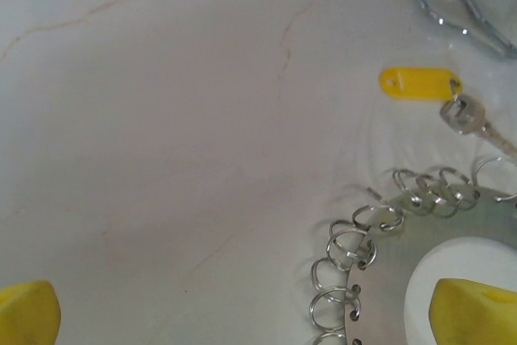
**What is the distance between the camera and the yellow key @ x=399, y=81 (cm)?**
Approx. 22.3 cm

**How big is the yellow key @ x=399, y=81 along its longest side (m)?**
Approx. 0.050 m

